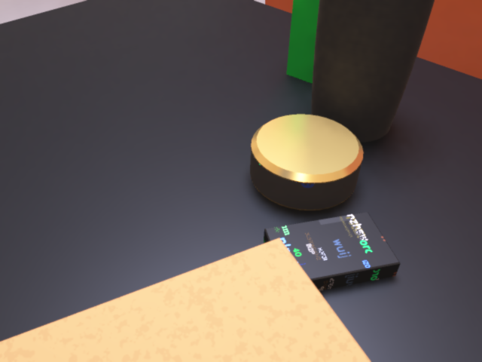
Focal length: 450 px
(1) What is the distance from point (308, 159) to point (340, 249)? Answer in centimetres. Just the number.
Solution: 7.1
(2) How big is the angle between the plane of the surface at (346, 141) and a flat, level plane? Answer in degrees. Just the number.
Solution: 0
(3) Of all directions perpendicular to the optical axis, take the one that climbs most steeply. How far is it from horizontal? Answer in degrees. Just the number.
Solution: 49
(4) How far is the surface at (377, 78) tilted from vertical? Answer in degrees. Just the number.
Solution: 3
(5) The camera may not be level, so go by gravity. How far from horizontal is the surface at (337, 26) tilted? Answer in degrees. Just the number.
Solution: 89
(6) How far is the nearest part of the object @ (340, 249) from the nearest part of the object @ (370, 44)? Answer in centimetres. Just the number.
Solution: 10.1
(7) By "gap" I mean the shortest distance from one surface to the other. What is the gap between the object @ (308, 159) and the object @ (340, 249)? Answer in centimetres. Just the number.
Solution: 1.8
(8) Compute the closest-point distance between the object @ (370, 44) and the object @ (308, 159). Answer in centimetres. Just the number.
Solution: 2.0
